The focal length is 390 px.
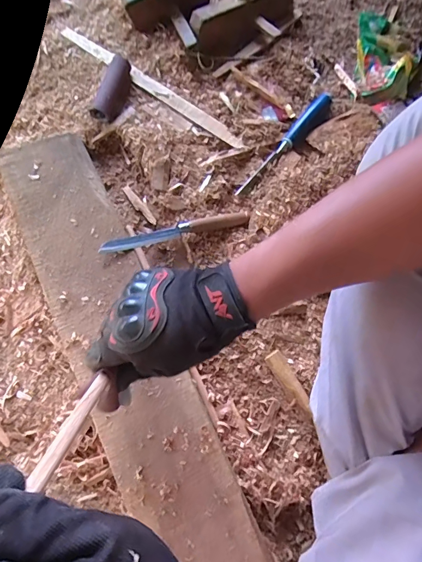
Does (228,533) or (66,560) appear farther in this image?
(228,533)

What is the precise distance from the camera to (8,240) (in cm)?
54.4

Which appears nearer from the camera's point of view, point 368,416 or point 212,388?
point 368,416

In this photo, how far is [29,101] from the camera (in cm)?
60.2

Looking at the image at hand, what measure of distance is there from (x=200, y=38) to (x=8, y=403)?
620 millimetres

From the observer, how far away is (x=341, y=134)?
0.600m

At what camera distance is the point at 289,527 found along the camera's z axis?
1.536 feet

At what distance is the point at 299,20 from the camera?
68.6 cm

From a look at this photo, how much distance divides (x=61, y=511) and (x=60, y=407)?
0.334m

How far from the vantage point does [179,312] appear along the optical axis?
320 mm

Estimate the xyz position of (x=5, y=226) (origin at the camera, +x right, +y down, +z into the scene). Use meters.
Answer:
(-0.294, -0.077, 0.554)

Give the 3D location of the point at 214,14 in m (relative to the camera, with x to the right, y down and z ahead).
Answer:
(0.006, -0.426, 0.620)

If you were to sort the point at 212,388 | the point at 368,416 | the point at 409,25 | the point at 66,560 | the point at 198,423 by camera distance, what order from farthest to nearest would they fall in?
the point at 409,25, the point at 212,388, the point at 198,423, the point at 368,416, the point at 66,560

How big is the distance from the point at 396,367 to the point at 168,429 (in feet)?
0.824

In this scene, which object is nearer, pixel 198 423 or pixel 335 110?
pixel 198 423

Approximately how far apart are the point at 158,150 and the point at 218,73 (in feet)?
0.596

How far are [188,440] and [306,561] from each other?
160 mm

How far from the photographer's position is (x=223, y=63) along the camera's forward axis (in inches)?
24.94

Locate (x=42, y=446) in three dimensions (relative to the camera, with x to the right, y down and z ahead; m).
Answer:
(-0.215, 0.212, 0.495)

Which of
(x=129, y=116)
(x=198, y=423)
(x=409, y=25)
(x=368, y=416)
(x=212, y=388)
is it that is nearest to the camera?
(x=368, y=416)

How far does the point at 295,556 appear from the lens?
0.456 metres

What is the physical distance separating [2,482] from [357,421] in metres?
0.338

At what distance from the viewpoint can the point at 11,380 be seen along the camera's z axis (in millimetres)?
516
